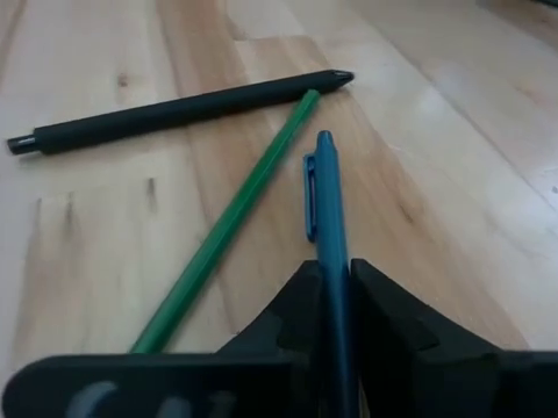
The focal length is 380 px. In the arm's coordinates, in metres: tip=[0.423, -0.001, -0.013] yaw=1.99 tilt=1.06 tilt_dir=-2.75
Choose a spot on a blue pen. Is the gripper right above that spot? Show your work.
Blue pen: pixel (324, 214)
Going straight down, the gripper lands at: (333, 277)
Error right in the picture ≈ -0.003 m
Error up in the picture ≈ 0.016 m
Picture right, in the arm's axes = (cos(yaw), sin(yaw)) = (cos(1.99), sin(1.99)) = (-0.407, 0.913)
Picture up, in the arm's axes = (-sin(yaw), cos(yaw)) = (-0.913, -0.407)
Move = error right × picture right + error up × picture up = -0.003 × (-0.407, 0.913) + 0.016 × (-0.913, -0.407) = (-0.013, -0.009) m
New position = tip + move = (0.423, -0.001) + (-0.013, -0.009) = (0.410, -0.010) m
Length of the move = √((-0.013)² + (-0.009)²) = 0.016 m
Lined up (within 0.02 m)? 0.016 < 0.02, so yes
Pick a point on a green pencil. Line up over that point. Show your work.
Green pencil: pixel (162, 325)
Going straight down, the gripper lands at: (333, 277)
Error right in the picture ≈ -0.044 m
Error up in the picture ≈ -0.019 m
Picture right, in the arm's axes = (cos(yaw), sin(yaw)) = (cos(1.99), sin(1.99)) = (-0.407, 0.913)
Picture up, in the arm's axes = (-sin(yaw), cos(yaw)) = (-0.913, -0.407)
Move = error right × picture right + error up × picture up = -0.044 × (-0.407, 0.913) + (-0.019) × (-0.913, -0.407) = (0.035, -0.032) m
New position = tip + move = (0.423, -0.001) + (0.035, -0.032) = (0.458, -0.033) m
Length of the move = √(0.035² + (-0.032)²) = 0.047 m
Lined up before the move (within 0.02 m)? 0.047 ≥ 0.02, so no
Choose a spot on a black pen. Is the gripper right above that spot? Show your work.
Black pen: pixel (64, 137)
Going straight down, the gripper lands at: (333, 277)
Error right in the picture ≈ -0.091 m
Error up in the picture ≈ 0.046 m
Picture right, in the arm's axes = (cos(yaw), sin(yaw)) = (cos(1.99), sin(1.99)) = (-0.407, 0.913)
Picture up, in the arm's axes = (-sin(yaw), cos(yaw)) = (-0.913, -0.407)
Move = error right × picture right + error up × picture up = -0.091 × (-0.407, 0.913) + 0.046 × (-0.913, -0.407) = (-0.005, -0.102) m
New position = tip + move = (0.423, -0.001) + (-0.005, -0.102) = (0.418, -0.103) m
Length of the move = √((-0.005)² + (-0.102)²) = 0.102 m
Lined up (within 0.02 m)? 0.102 ≥ 0.02, so no
